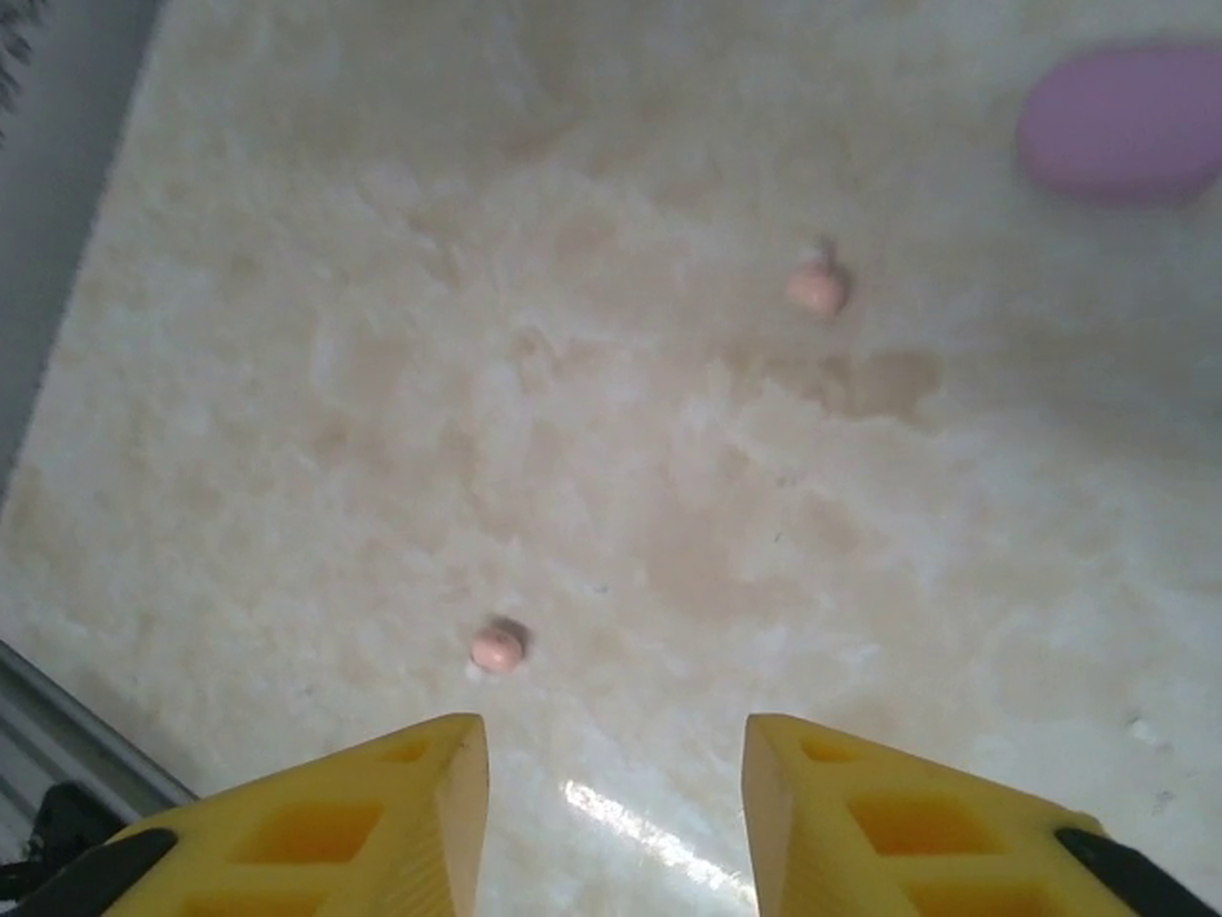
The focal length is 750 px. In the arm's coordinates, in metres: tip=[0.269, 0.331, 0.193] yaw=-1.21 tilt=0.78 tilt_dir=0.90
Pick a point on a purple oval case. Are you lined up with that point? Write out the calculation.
Purple oval case: at (1121, 125)
Where the gripper would land, going straight down: (859, 664)
Gap right in the picture ≈ 0.090 m
Gap up in the picture ≈ 0.155 m
Picture right, in the arm's axes = (cos(yaw), sin(yaw)) = (cos(-1.21), sin(-1.21)) = (0.353, -0.936)
Picture up, in the arm's axes = (-sin(yaw), cos(yaw)) = (0.936, 0.353)
Move = gap right · picture right + gap up · picture up = 0.090 · (0.353, -0.936) + 0.155 · (0.936, 0.353) = (0.177, -0.030) m
Goal = tip + move = (0.269, 0.331) + (0.177, -0.030) = (0.446, 0.301) m
Distance to move = √(0.177² + (-0.030)²) = 0.180 m
Lined up (within 0.02 m)? 0.180 ≥ 0.02, so no
